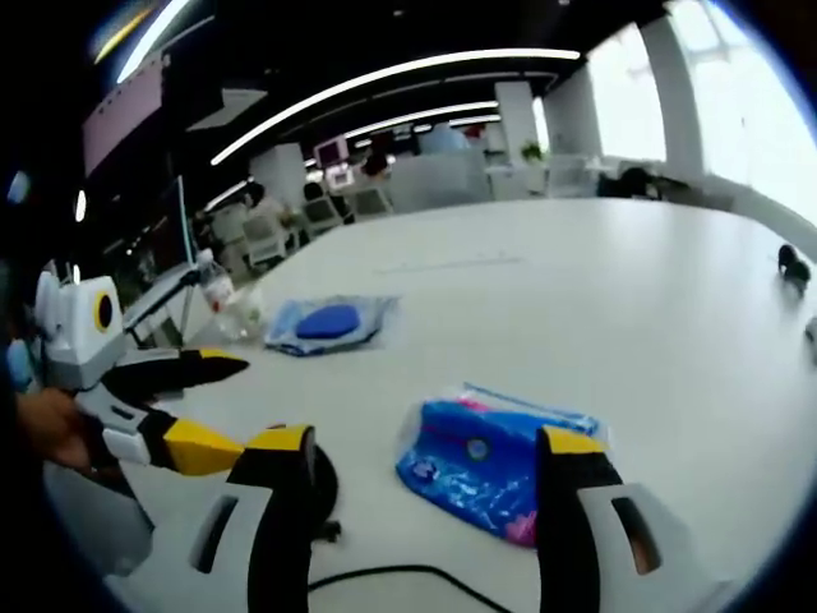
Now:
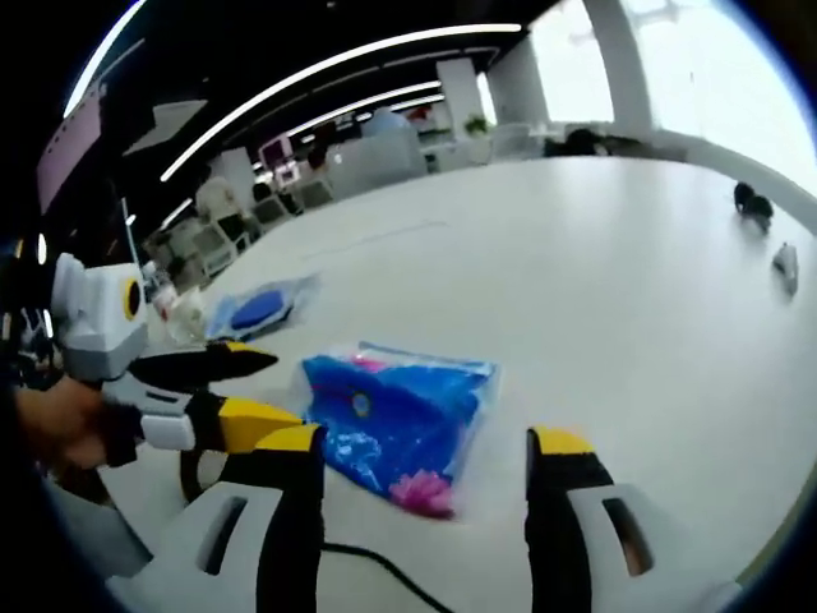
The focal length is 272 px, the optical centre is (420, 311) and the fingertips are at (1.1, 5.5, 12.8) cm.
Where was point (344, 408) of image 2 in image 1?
[456, 450]
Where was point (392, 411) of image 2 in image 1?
[509, 457]
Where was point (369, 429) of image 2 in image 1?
[481, 472]
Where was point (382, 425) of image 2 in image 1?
[495, 469]
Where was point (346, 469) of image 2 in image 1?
[462, 510]
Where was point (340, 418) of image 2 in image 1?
[449, 458]
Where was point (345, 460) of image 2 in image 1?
[464, 502]
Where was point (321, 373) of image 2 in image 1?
[439, 417]
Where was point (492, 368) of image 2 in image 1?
[592, 422]
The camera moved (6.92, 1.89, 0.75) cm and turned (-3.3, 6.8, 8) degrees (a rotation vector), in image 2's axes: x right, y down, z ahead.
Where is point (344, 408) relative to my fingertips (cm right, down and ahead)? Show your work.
Same point in image 1: (456, 450)
Lens distortion: too large to triangulate
Estimated depth ≈ 17.4 cm
Right of the camera ≈ -5.3 cm
Down from the camera ≈ 6.7 cm
From the fingertips = (right, down, depth) − fingertips = (-5.3, 6.7, 17.4) − (1.1, 5.5, 12.8) = (-6.4, 1.2, 4.6) cm
Would the fingertips close on that exact spot? no
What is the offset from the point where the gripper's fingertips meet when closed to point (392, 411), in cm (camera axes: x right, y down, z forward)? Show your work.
Same point in image 1: (509, 457)
Lens distortion: too large to triangulate
Estimated depth ≈ 15.8 cm
Right of the camera ≈ -1.7 cm
Down from the camera ≈ 6.2 cm
From the fingertips = (right, down, depth) − fingertips = (-1.7, 6.2, 15.8) − (1.1, 5.5, 12.8) = (-2.8, 0.7, 3.0) cm
Would the fingertips close on that exact spot? no
